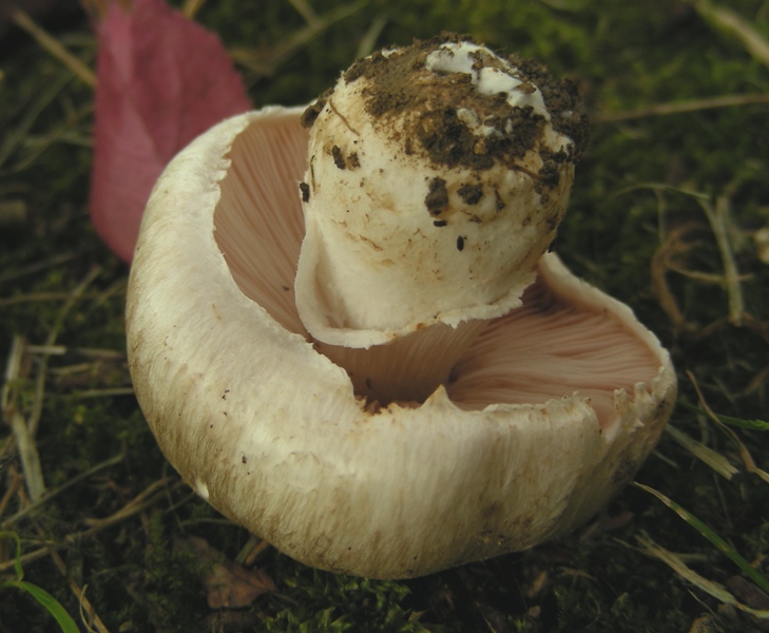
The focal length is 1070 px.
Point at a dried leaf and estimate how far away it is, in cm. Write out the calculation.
Position in the image: (226, 577)
Edge pixels: (177, 540), (255, 598)
Apparent size = sqrt((255 - 177)^2 + (598 - 540)^2) = 97 px
True size ≈ 1.8 cm
Depth = focal length * true size / apparent size = 1070 * 1.8 / 97 = 19.9 cm
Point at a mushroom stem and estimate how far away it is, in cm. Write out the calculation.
Position in the image: (427, 206)
Edge pixels: (354, 386), (494, 54)
Apparent size = sqrt((494 - 354)^2 + (386 - 54)^2) = 360 px
True size ≈ 5.7 cm
Depth = focal length * true size / apparent size = 1070 * 5.7 / 360 = 16.9 cm
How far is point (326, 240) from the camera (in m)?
0.179
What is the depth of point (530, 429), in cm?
16.0
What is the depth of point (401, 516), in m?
0.158
